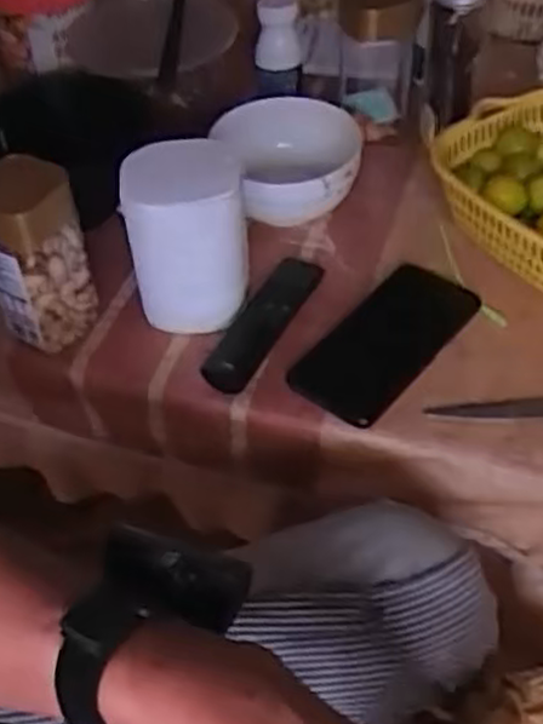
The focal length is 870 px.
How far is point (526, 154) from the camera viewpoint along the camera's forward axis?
72.8 centimetres

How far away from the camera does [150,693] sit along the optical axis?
0.338m

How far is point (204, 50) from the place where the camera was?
0.807 metres

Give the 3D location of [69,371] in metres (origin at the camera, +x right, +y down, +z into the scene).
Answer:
(-0.158, 0.007, 0.671)

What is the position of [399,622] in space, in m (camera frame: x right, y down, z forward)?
(0.070, 0.143, 0.485)

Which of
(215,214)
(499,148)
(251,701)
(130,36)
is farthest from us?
(130,36)

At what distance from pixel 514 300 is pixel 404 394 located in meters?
0.162

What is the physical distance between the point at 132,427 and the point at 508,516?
29.5cm

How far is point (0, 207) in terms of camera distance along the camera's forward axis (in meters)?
0.580

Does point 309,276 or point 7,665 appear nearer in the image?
point 7,665

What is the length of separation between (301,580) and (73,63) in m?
0.590

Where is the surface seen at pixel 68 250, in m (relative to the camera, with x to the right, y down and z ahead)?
(-0.156, -0.086, 0.658)

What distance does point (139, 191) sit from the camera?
0.610 meters

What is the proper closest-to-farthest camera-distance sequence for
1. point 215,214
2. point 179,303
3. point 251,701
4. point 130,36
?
1. point 251,701
2. point 215,214
3. point 179,303
4. point 130,36

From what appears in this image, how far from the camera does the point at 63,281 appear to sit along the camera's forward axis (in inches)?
25.63

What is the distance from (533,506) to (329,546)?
0.184m

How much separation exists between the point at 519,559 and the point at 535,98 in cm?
39.2

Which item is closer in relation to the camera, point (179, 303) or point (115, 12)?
point (179, 303)

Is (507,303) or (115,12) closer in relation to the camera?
(507,303)

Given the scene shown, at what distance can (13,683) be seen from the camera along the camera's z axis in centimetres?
36.3

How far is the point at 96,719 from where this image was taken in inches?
14.02

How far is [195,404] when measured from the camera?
25.55 inches

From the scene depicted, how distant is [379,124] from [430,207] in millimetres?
126
